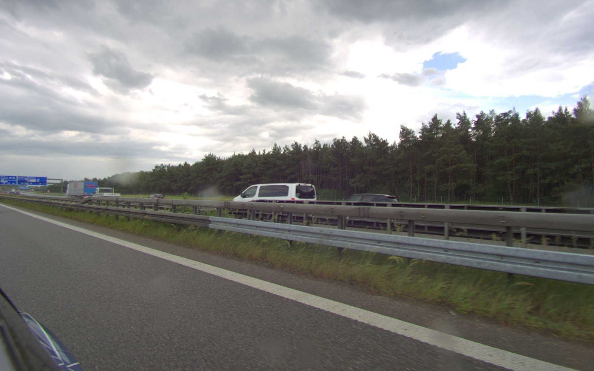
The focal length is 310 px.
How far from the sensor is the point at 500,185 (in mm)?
45585

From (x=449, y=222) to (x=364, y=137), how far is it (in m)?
49.2

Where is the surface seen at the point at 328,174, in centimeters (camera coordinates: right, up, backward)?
(756, 197, -6538)

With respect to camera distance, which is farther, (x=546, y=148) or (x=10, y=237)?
(x=546, y=148)

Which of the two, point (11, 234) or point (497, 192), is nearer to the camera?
point (11, 234)

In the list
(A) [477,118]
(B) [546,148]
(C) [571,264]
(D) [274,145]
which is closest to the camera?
(C) [571,264]

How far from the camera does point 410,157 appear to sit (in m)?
50.9

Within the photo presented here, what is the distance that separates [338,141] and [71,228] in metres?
53.5

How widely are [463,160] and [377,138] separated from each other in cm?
1501

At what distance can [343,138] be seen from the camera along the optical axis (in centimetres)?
5971

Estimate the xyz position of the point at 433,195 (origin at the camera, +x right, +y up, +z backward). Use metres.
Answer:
(23.11, -1.76, -50.63)

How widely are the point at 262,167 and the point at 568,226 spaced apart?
68699 millimetres

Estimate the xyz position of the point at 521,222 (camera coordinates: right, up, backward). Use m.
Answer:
(2.81, -0.46, -3.80)

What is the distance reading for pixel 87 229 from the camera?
11.8m

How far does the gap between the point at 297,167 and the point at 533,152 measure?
38.1 meters

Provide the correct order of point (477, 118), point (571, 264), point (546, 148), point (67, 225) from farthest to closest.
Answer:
1. point (477, 118)
2. point (546, 148)
3. point (67, 225)
4. point (571, 264)

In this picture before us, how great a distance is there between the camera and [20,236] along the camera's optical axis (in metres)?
10.2

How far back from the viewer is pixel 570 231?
3.48 metres

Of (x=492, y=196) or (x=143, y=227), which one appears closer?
(x=143, y=227)

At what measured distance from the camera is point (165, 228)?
10320 millimetres

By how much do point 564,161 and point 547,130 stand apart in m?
6.14

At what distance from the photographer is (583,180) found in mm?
37021

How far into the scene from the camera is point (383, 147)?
53473 millimetres
